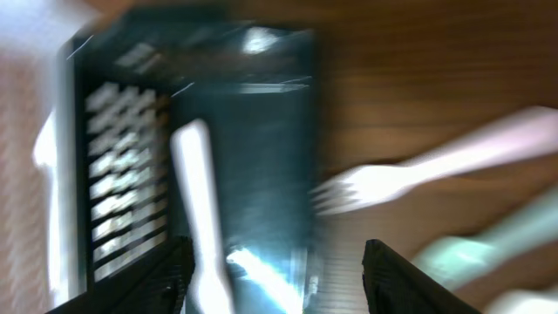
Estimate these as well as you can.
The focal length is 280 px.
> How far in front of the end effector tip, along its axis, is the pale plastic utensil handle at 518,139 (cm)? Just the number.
9.9
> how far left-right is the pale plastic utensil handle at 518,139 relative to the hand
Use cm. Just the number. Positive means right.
15.6
